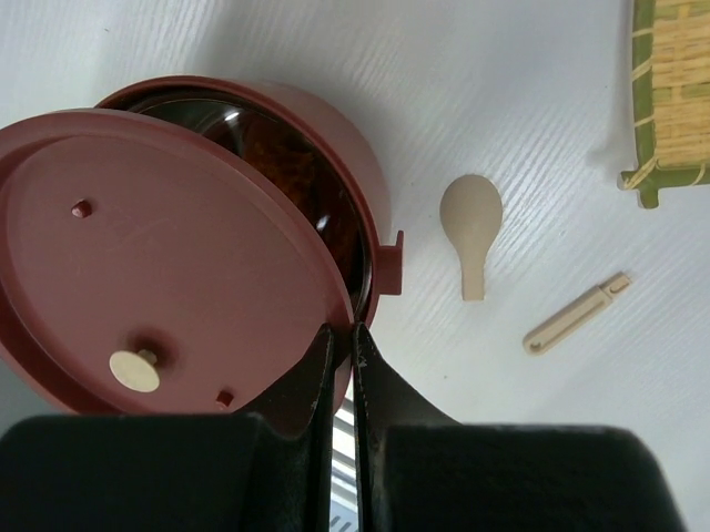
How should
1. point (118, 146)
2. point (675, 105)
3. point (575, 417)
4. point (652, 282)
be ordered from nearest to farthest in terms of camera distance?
point (118, 146) < point (675, 105) < point (652, 282) < point (575, 417)

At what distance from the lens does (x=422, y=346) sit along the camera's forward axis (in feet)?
0.955

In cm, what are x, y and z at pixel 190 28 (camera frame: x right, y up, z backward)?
(-8.9, 13.1, -23.4)

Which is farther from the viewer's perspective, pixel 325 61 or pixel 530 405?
pixel 530 405

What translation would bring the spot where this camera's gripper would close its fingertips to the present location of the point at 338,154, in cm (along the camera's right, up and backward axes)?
(-0.2, 6.4, -1.8)

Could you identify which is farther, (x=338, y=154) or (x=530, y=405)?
(x=530, y=405)

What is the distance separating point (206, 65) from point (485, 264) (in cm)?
19.6

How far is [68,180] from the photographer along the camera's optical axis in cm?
13.7

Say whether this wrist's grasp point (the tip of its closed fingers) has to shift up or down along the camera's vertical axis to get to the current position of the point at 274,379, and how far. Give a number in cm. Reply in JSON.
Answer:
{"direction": "down", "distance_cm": 2.2}

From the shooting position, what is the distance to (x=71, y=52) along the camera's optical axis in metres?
0.249

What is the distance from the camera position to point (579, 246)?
0.248 m

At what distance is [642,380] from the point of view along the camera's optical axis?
0.275 m

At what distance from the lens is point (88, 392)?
18.6 centimetres

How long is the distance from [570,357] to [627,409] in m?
0.057

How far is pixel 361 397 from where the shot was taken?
87 mm

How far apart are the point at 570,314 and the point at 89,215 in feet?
0.827

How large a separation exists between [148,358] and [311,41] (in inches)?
6.90

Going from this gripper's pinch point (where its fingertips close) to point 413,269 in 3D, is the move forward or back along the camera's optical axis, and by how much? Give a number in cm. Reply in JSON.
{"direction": "forward", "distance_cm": 12.1}

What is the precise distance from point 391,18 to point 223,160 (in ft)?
0.492

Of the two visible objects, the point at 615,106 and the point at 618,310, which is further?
the point at 618,310

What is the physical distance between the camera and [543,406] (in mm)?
295

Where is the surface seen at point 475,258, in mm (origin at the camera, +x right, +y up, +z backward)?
(72, 6, -258)

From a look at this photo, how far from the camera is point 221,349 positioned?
163 millimetres

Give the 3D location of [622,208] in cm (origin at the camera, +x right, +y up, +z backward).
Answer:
(14.7, 3.3, -23.6)

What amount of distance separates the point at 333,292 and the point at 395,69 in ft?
0.490

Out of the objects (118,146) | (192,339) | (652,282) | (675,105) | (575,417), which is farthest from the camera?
(575,417)

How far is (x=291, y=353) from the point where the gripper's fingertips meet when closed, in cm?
2.3
